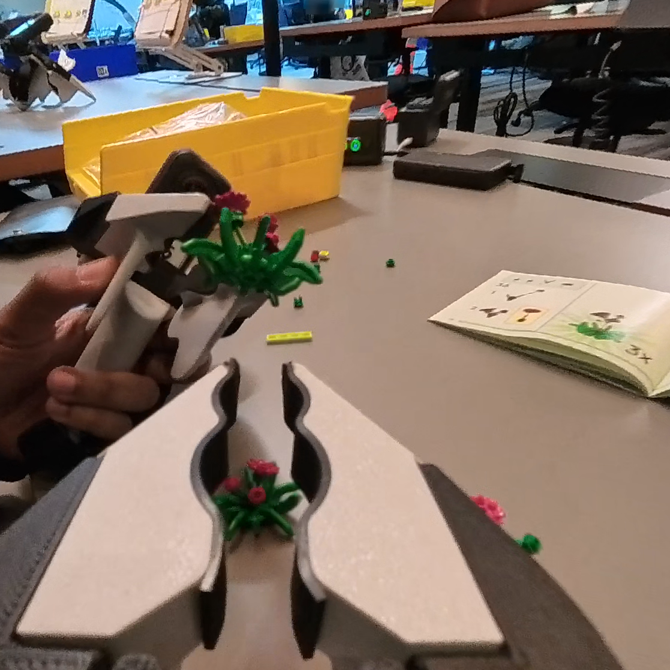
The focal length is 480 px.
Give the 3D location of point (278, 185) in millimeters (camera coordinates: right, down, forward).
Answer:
(-69, -159, 571)

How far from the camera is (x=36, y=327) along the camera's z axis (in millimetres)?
206

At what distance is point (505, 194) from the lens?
609 millimetres

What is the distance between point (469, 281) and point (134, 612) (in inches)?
15.40

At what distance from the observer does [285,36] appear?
3.066 meters

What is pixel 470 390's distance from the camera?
0.295 meters

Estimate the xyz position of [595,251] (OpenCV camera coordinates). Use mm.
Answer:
(213, -61, 463)

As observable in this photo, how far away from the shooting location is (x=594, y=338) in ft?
1.032

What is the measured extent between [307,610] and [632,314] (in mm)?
330

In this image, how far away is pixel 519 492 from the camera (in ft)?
0.751

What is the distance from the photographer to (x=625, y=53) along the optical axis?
1.774m

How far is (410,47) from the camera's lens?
10.890 feet

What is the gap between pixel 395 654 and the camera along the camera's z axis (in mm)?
59

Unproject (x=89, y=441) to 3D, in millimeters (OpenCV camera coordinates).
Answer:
(-124, 55, 223)
